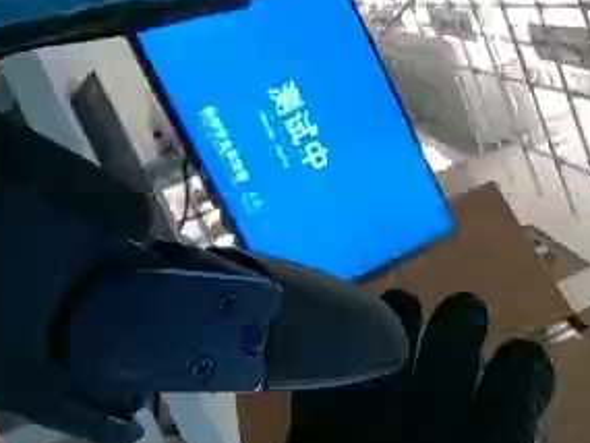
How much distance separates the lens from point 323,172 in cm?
136.7

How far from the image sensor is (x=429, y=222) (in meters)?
1.427

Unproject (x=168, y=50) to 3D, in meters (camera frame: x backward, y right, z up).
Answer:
(-1.276, -0.202, 0.273)

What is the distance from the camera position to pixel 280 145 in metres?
1.342

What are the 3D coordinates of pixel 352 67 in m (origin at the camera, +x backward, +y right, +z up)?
(-1.340, 0.097, 0.259)

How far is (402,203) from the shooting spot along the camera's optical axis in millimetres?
1408

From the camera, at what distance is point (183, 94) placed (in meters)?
1.294

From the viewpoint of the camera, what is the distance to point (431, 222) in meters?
1.427

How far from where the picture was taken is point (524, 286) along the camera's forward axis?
3.969 meters

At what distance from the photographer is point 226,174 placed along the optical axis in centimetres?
133.4

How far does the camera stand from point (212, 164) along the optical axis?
4.349ft
